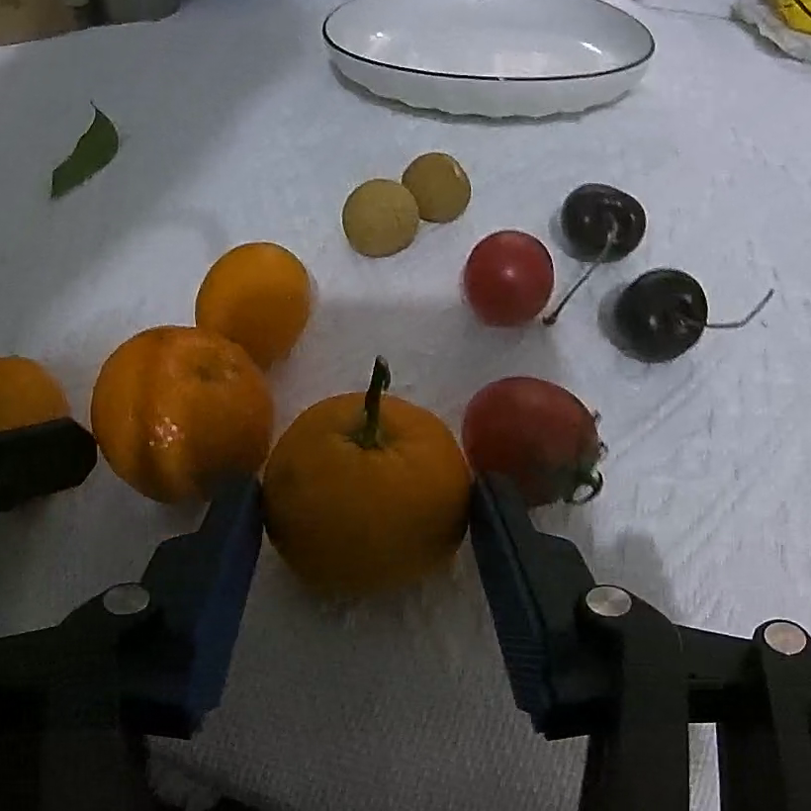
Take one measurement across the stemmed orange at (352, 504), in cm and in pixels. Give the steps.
Actual size ≈ 4.1 cm
Opposite edges: (280, 556), (452, 432)
Size in pixels = √((452 - 280)² + (556 - 432)²) = 212 px
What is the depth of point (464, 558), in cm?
13.3
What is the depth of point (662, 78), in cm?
30.2
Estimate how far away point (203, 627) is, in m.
0.074
